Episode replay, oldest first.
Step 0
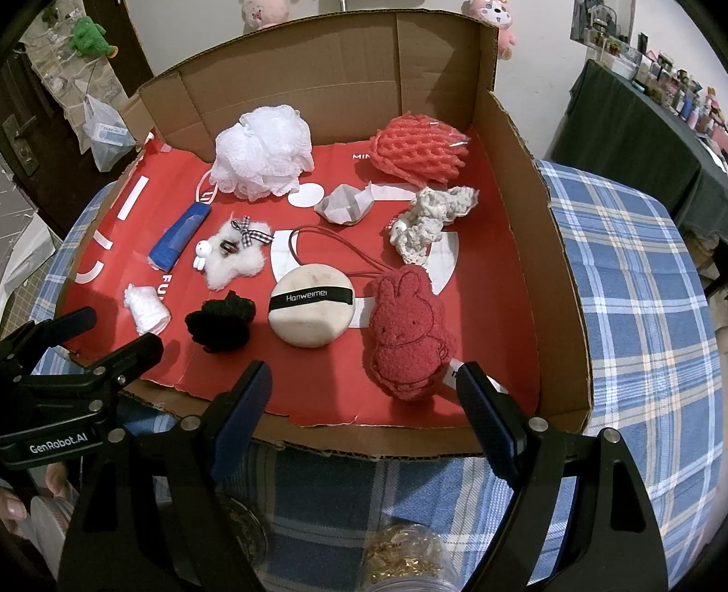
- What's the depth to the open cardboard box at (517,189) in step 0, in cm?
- Approximately 14.1 cm.
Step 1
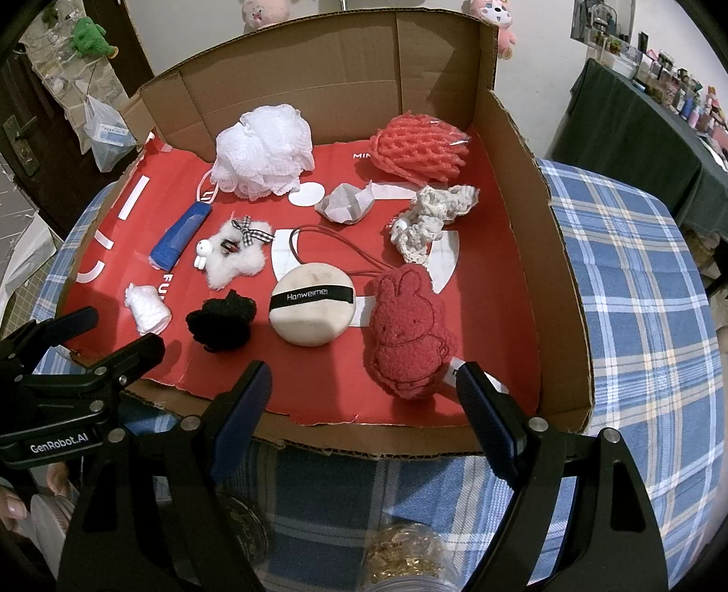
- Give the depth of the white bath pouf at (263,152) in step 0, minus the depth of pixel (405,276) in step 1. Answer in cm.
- 4.0 cm.
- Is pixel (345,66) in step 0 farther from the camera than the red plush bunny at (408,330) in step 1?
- Yes.
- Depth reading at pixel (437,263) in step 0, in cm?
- Approximately 18.6 cm.
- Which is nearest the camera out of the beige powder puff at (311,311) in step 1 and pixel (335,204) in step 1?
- The beige powder puff at (311,311) in step 1.
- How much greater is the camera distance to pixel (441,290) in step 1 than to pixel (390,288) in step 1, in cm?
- Approximately 2.5 cm.
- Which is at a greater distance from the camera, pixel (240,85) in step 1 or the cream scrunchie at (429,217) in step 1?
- Pixel (240,85) in step 1.
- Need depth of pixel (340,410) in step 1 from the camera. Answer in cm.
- Approximately 14.7 cm.
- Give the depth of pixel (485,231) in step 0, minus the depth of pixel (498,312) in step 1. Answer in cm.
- 2.4 cm.
